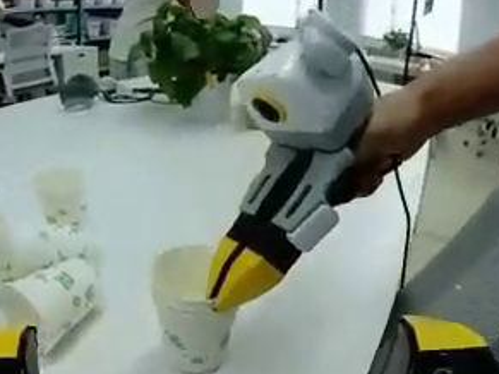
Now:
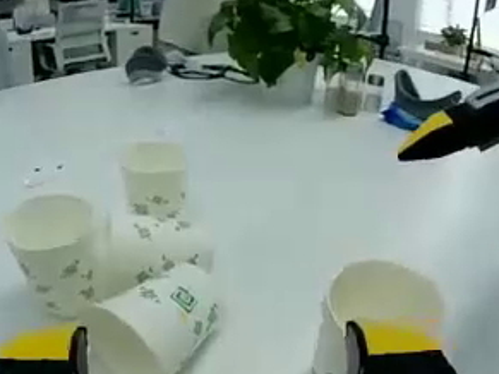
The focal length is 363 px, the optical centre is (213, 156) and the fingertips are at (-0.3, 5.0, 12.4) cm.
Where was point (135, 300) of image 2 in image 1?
[32, 281]
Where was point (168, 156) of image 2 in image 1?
[71, 179]
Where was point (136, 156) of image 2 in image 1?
[48, 180]
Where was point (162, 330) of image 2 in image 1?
[50, 302]
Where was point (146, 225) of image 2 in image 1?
[48, 230]
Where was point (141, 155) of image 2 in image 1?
[52, 179]
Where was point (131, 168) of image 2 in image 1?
[43, 190]
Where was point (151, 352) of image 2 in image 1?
[39, 314]
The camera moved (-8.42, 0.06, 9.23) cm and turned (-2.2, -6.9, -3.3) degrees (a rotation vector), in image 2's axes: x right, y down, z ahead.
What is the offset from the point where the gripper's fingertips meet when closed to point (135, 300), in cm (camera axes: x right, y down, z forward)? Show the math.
Match in image 1: (32, 281)
Lens distortion: too large to triangulate
Depth by eye ≈ 20.7 cm
Right of the camera ≈ -4.8 cm
Down from the camera ≈ 8.8 cm
Offset = (right, down, depth) - fingertips = (-4.8, 8.8, 20.7) - (-0.3, 5.0, 12.4) = (-4.5, 3.8, 8.3) cm
Between the fingers? no
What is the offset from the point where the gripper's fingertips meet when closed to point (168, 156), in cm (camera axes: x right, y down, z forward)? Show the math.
Match in image 1: (71, 179)
Lens distortion: too large to triangulate
Depth by eye ≈ 36.9 cm
Right of the camera = (x - centre x) * depth / focal length = (168 - 213) * 36.9 / 363 = -4.6 cm
Down from the camera = (y - centre y) * depth / focal length = (156 - 156) * 36.9 / 363 = 0.0 cm
Offset = (right, down, depth) - fingertips = (-4.6, 0.0, 36.9) - (-0.3, 5.0, 12.4) = (-4.3, -5.0, 24.5) cm
Between the fingers? no
